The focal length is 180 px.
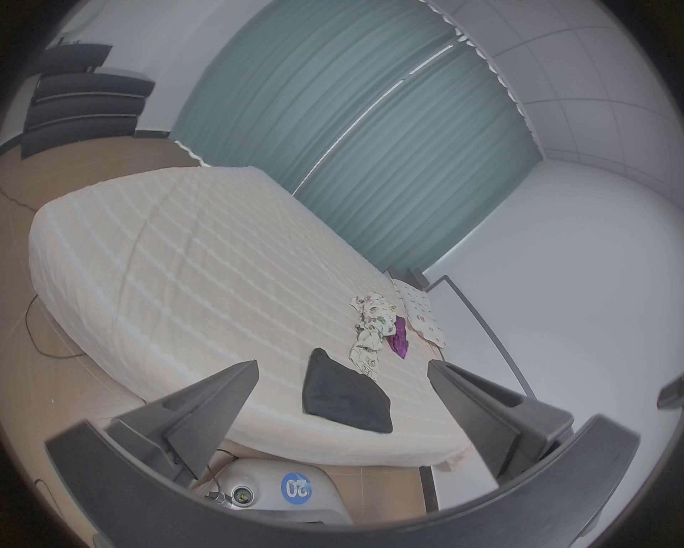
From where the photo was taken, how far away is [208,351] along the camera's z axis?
0.986 feet

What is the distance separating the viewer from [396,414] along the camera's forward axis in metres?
0.546

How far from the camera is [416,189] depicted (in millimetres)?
1657

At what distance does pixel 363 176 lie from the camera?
161.0 centimetres

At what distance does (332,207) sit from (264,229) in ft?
3.751

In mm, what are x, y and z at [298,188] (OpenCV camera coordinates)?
(-411, -822, 1671)

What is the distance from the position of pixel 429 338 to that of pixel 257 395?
1302 mm

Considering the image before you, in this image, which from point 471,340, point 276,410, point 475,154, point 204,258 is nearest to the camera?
point 276,410

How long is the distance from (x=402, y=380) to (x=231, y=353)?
699mm

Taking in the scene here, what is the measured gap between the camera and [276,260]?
68.2cm

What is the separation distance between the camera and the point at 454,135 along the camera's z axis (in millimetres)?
1347

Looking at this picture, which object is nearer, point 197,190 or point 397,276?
point 197,190

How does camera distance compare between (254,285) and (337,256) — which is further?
(337,256)

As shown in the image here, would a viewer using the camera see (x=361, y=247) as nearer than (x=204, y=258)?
No

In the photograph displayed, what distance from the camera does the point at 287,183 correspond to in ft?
5.390

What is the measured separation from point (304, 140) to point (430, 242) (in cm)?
168.1

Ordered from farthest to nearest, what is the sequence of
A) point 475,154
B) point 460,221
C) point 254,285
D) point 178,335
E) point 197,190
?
point 460,221 > point 475,154 > point 197,190 > point 254,285 > point 178,335

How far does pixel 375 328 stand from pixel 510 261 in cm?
147.3

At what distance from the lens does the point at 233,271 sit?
0.488m

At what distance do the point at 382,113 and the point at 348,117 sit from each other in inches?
11.87

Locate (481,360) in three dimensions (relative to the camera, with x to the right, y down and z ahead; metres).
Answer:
(0.976, 0.601, 1.022)

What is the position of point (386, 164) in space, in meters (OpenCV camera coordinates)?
(0.424, -1.022, 1.545)

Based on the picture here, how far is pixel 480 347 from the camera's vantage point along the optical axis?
3.563 feet
